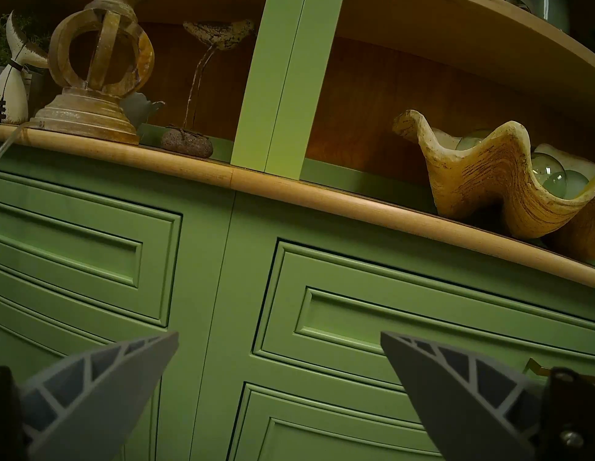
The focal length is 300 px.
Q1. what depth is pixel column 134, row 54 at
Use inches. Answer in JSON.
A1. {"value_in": 14.8}

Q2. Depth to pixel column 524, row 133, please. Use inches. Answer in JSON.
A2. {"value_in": 13.9}

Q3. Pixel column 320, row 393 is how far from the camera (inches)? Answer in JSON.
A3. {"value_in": 12.9}

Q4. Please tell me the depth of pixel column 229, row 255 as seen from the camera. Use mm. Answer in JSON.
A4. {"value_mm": 306}

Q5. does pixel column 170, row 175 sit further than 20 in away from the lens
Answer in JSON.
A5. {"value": false}

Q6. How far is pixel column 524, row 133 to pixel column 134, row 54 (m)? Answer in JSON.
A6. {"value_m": 0.524}

